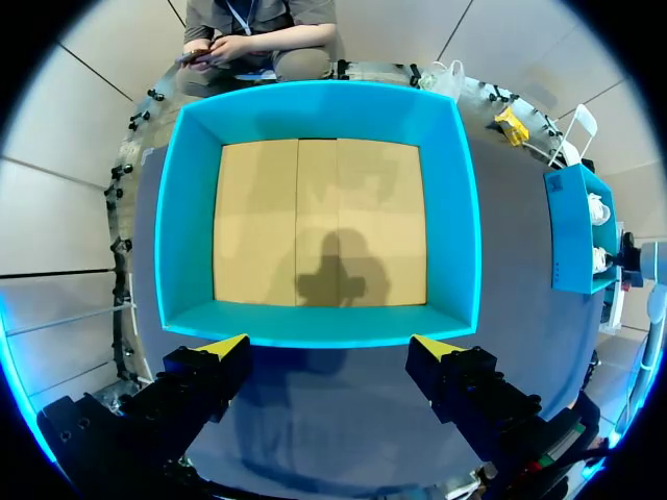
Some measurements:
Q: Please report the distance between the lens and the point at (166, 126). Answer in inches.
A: Its depth is about 43.6 in.
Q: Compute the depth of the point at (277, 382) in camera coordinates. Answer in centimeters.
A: Estimated at 34.0 cm.
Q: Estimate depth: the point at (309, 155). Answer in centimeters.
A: 33.7 cm from the camera.
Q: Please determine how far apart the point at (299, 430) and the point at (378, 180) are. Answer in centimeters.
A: The distance is about 49.8 cm.
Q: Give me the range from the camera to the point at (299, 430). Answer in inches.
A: Maybe 13.4 in.
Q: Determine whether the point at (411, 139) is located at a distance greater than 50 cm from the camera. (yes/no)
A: no
